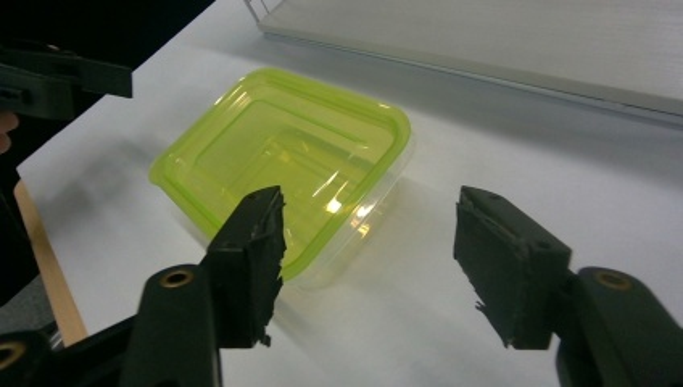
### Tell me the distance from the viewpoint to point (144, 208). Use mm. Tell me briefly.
Around 297 mm.

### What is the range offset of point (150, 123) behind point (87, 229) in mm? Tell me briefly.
Depth difference is 63 mm.

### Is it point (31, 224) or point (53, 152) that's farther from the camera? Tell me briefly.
Point (53, 152).

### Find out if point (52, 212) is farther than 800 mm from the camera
no

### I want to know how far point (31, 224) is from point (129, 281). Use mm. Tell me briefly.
I'd say 183 mm.

